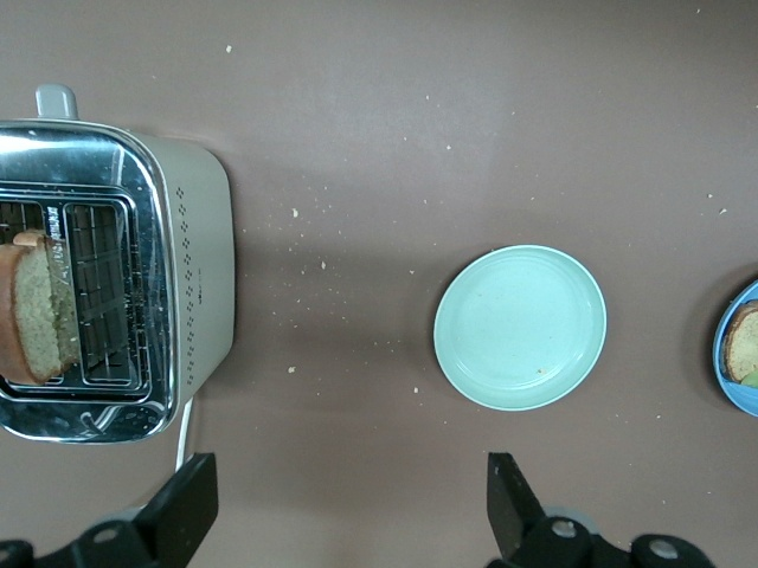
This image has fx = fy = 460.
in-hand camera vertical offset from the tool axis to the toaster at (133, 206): up by 0.11 m
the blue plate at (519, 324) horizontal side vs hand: right
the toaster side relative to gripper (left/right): left
